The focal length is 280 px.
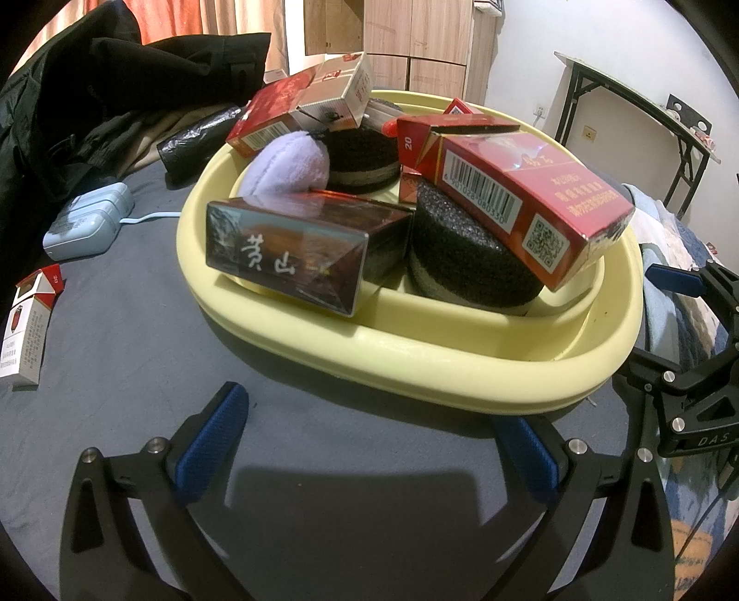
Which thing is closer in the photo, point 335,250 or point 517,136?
point 335,250

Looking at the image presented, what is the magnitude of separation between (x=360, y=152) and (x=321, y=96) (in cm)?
4.0

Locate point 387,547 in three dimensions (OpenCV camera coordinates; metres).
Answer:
(0.007, 0.080, 0.070)

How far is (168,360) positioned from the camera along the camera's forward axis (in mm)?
110

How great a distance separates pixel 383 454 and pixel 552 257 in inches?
3.26

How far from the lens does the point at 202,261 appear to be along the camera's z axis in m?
0.092

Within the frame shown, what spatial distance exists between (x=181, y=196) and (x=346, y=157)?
0.156 m

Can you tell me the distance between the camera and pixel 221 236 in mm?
73

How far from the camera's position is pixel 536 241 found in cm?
6.6

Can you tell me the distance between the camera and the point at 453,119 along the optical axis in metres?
0.091

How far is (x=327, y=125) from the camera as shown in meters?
0.118

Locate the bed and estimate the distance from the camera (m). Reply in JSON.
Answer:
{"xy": [139, 334], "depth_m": 0.118}

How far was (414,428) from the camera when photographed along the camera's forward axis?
0.320 feet

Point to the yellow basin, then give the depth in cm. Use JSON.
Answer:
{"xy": [461, 365], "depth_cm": 6.6}

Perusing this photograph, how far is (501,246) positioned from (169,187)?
0.275 metres

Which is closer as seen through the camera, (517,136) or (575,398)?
(575,398)

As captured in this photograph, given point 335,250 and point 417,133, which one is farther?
point 417,133

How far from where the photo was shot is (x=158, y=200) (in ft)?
0.640

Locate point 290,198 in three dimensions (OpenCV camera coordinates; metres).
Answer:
(-0.025, -0.035, 0.087)
